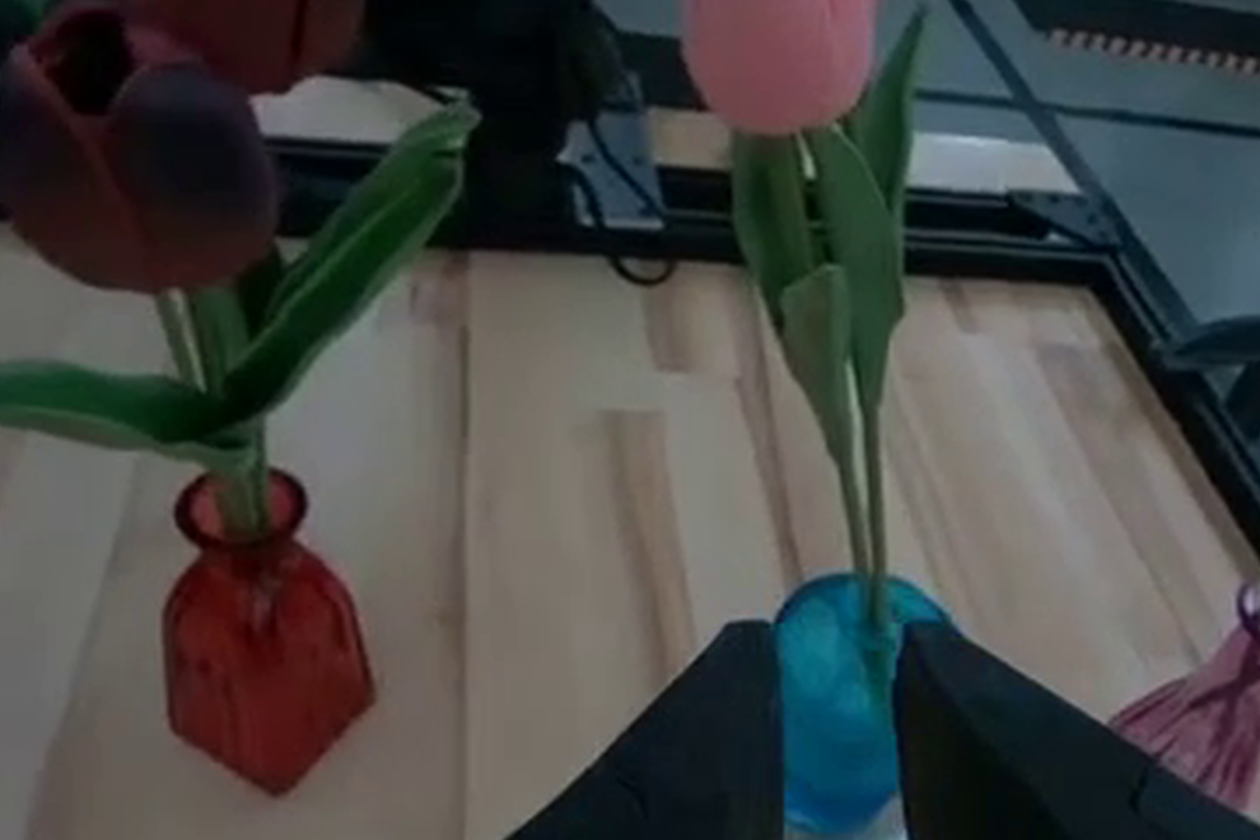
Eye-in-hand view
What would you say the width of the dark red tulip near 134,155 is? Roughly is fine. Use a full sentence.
To fit around the dark red tulip near 134,155, the fingers should spread 4 cm.
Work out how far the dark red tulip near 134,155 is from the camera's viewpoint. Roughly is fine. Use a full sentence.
The range from the camera to the dark red tulip near 134,155 is 13 cm.
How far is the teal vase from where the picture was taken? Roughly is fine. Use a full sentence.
The z-distance from the camera to the teal vase is 37 cm.
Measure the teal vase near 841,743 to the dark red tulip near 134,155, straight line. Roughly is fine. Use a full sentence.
distance from the teal vase near 841,743 to the dark red tulip near 134,155 is roughly 28 cm
